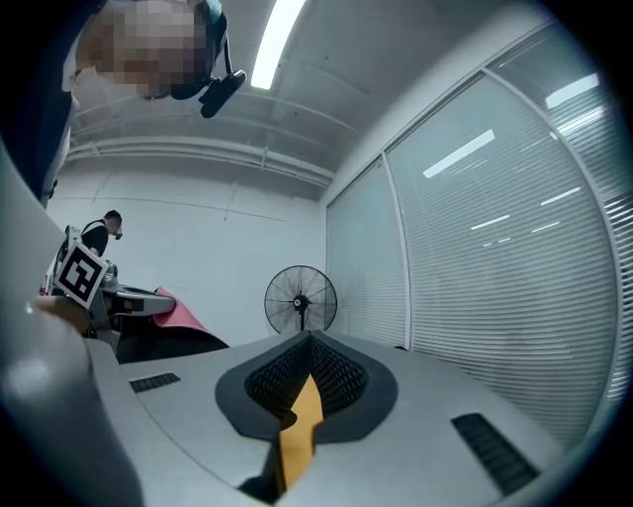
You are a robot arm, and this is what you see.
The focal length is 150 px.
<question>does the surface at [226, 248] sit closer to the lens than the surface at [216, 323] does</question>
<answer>no</answer>
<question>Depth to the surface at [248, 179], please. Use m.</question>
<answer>around 1.89 metres</answer>
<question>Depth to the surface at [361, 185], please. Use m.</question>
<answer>around 1.38 metres</answer>
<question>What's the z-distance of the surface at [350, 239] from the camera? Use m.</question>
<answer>around 1.43 metres</answer>
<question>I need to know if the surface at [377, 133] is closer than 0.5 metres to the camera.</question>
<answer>no</answer>
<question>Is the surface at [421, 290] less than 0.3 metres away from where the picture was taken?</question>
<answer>no</answer>
